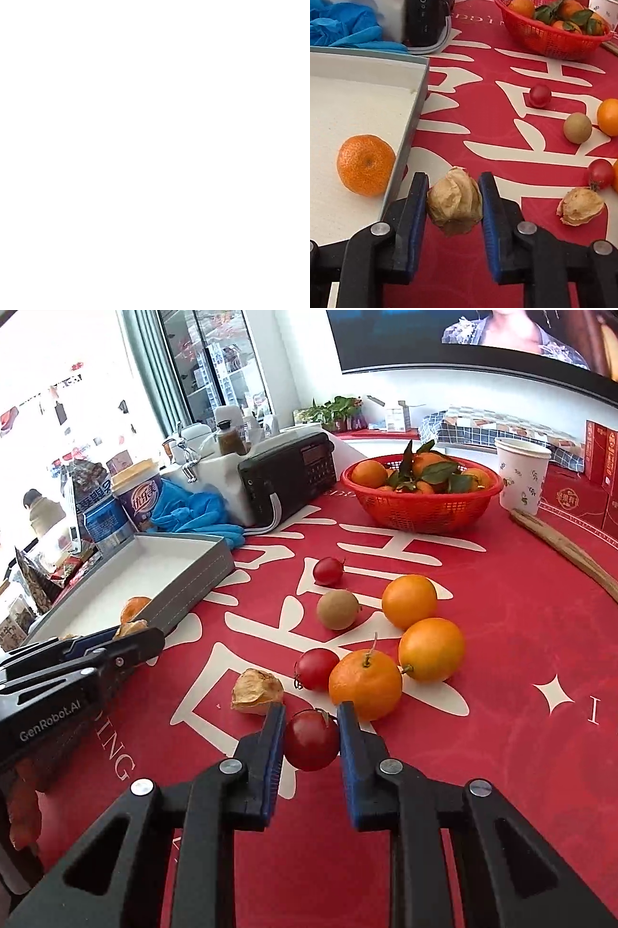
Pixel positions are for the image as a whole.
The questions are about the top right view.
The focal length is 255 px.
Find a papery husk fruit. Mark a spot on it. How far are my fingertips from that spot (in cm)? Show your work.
Where the fingertips would meet: at (451, 183), depth ≈ 13.1 cm
Papery husk fruit: at (454, 201), depth ≈ 9.9 cm
Ahead = object depth - fingertip depth = 9.9 - 13.1 = -3.2 cm
Right of the fingertips ≈ 0.1 cm
Down from the fingertips ≈ -0.1 cm
Distance = sqrt(ahead^2 + right^2 + down^2) = sqrt((-3.2)^2 + 0.1^2 + (-0.1)^2) = 3.2 cm
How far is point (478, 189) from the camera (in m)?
0.109
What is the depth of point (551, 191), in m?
0.165
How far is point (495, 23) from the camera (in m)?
0.362
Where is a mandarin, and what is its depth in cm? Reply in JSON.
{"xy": [366, 164], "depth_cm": 13.5}
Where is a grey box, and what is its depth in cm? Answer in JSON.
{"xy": [417, 99], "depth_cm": 17.9}
